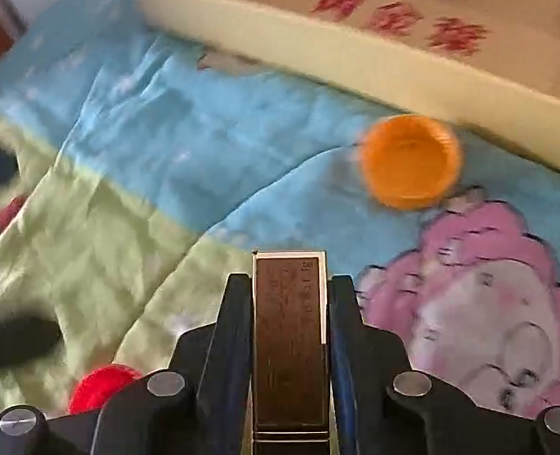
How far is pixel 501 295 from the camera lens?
0.13 metres

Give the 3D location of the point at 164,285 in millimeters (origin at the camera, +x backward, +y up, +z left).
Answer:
(-160, -20, 38)

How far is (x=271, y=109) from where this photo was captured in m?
0.18

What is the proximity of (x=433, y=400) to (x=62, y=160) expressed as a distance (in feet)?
0.58

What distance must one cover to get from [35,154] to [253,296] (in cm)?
14.3

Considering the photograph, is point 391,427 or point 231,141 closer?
point 391,427

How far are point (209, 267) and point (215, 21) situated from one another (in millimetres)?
99

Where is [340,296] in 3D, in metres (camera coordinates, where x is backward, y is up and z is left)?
(-0.114, -0.016, -0.014)

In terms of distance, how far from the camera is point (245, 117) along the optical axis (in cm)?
18.2

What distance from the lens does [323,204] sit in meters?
0.16

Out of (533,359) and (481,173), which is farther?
(481,173)

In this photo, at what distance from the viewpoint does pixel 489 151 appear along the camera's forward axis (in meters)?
0.15

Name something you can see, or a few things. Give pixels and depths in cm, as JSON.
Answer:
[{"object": "orange-rimmed tray", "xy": [468, 74], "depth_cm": 13.0}, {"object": "gold-brown box", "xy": [291, 365], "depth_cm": 10.8}]

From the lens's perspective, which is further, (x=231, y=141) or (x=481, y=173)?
(x=231, y=141)

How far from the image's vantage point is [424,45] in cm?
17.8

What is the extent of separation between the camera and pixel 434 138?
0.15 m

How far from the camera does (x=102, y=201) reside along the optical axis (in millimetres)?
181
